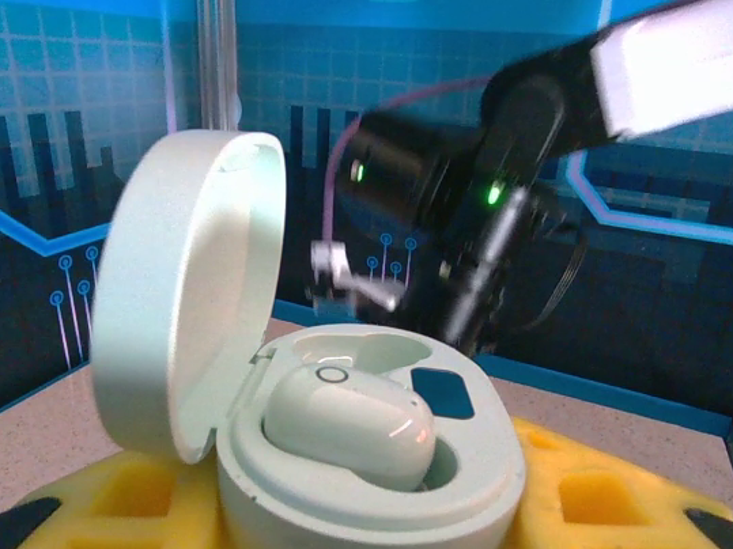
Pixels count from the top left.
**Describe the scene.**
A round white case with its lid open is held between yellow gripper fingers, with a white earbud inside. Behind it is a blurry black and white robot arm with small green lights. The backdrop is blue and dark, with circuit-like lines, above a pale speckled surface.

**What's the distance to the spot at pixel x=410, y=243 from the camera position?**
28.9 inches.

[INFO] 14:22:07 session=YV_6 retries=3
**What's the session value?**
The session value is YV_6.

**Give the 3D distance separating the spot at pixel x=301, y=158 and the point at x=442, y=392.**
27.8 inches.

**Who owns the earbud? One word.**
Unknown

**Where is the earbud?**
The earbud is sitting in one of the slots of the open white case.

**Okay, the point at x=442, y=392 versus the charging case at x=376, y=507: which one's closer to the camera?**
The charging case.

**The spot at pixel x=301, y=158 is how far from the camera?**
29.8 inches.

